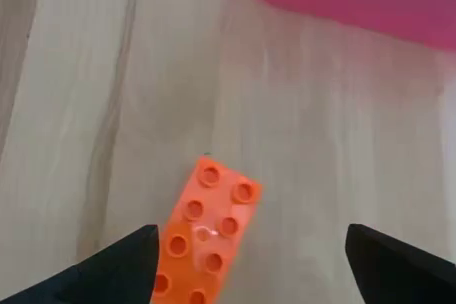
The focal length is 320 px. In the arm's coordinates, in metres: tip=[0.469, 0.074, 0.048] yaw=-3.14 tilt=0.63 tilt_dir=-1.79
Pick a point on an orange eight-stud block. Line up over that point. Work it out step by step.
Orange eight-stud block: pixel (205, 238)
Spot straight below the gripper: (238, 242)
Offset right in the picture ≈ -0.014 m
Offset up in the picture ≈ 0.002 m
Picture right, in the arm's axes = (cos(yaw), sin(yaw)) = (cos(-3.14), sin(-3.14)) = (-1.000, -0.002)
Picture up, in the arm's axes = (-sin(yaw), cos(yaw)) = (0.002, -1.000)
Move = offset right × picture right + offset up × picture up = -0.014 × (-1.000, -0.002) + 0.002 × (0.002, -1.000) = (0.014, -0.002) m
New position = tip + move = (0.469, 0.074) + (0.014, -0.002) = (0.483, 0.072) m
Distance to move = √(0.014² + (-0.002)²) = 0.014 m
Lined up before moving (within 0.02 m)? 0.014 < 0.02, so yes
